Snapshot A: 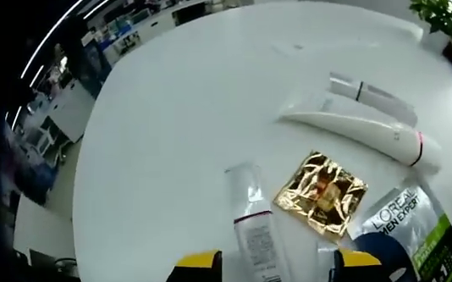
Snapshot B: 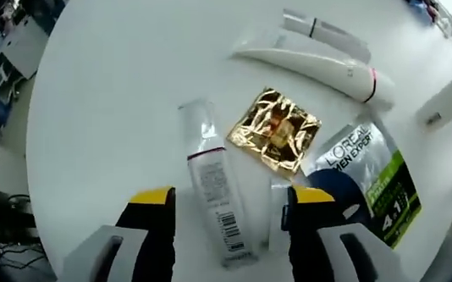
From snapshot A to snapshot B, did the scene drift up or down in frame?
up
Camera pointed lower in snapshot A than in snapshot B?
no
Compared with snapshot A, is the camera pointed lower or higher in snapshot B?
lower
